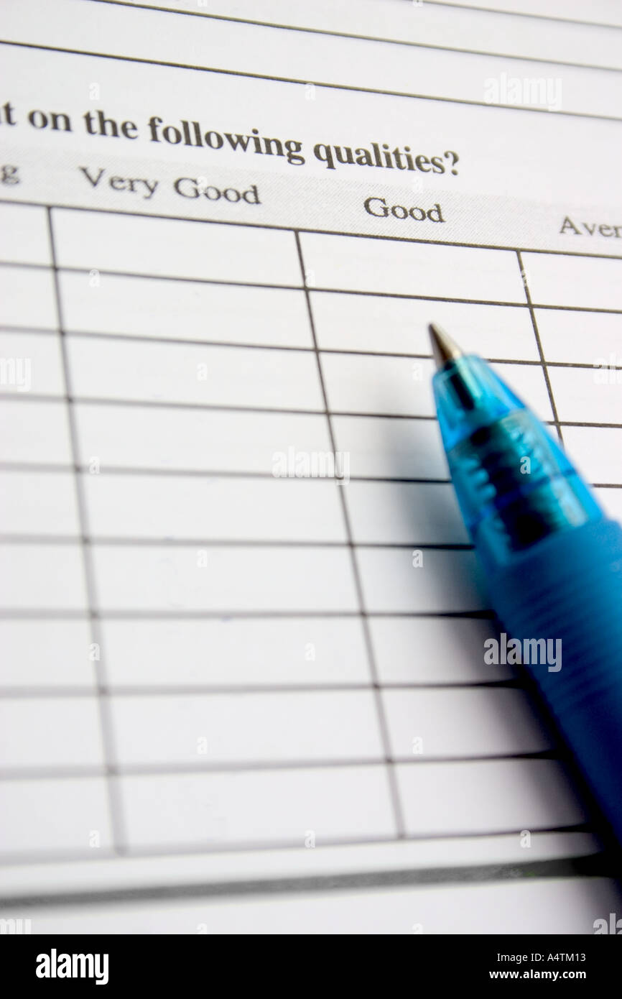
Does the camera see the spot at pixel (585, 343) from a shorter distance than the empty table cell seen at (258, 807)? (yes/no)
No
Can you measure the spot at pixel (585, 343) to the empty table cell seen at (258, 807)?
0.068 m
What's the distance from my viewpoint to the spot at pixel (296, 394)?
0.146 m
Find the depth of the spot at pixel (223, 197).
0.153 m
how far away is the spot at pixel (296, 394) from the spot at pixel (223, 197)
0.025 m
Is the spot at pixel (482, 308) more than 0.4 m from where the picture was taken? (yes/no)
No
